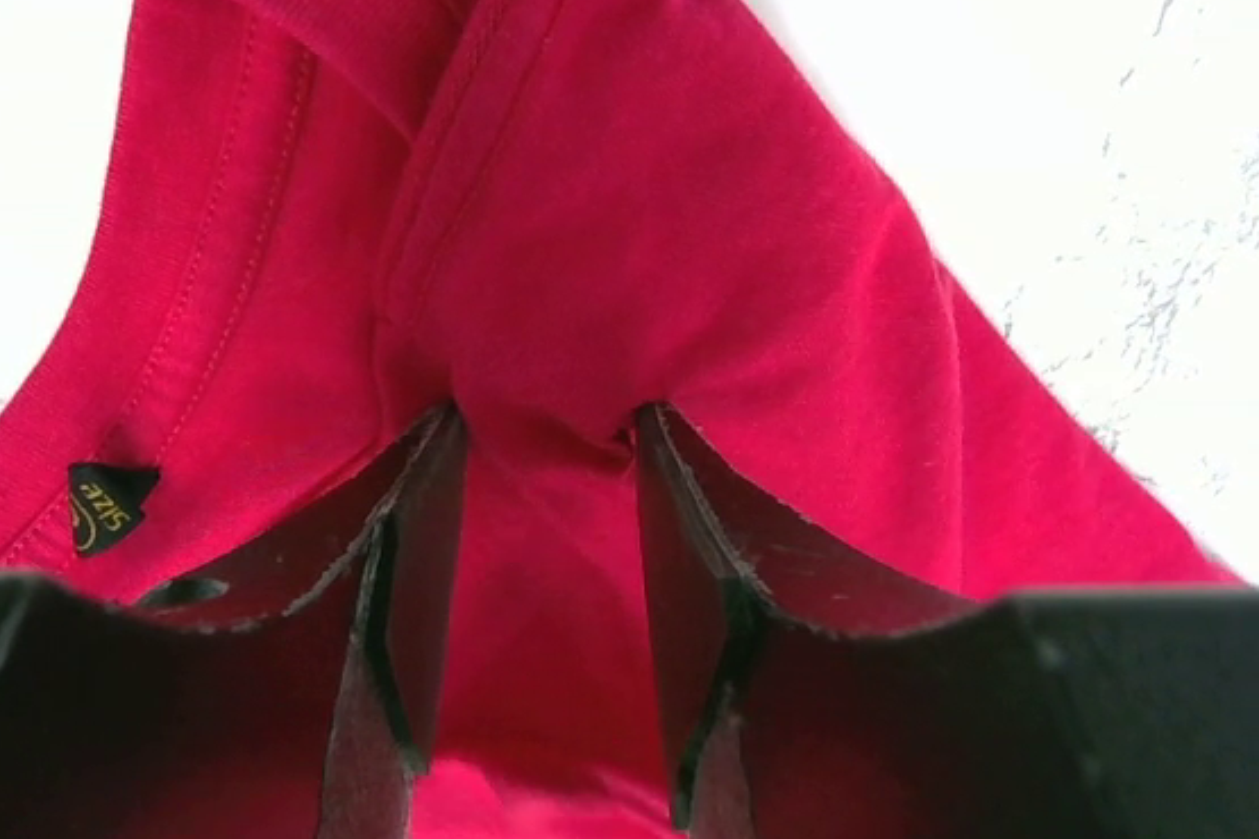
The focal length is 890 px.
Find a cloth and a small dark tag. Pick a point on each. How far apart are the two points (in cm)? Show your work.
Cloth: at (461, 143), depth ≈ 12.7 cm
Small dark tag: at (103, 495), depth ≈ 13.7 cm
Gap across the image ≈ 7.7 cm
Depth gap = 13.7 - 12.7 = 1.0 cm
Distance = sqrt(gap across the image^2 + depth gap^2) = sqrt(7.7^2 + 1.0^2) = 7.8 cm
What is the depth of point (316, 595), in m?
0.071
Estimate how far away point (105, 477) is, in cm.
13.7
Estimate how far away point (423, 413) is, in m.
0.139
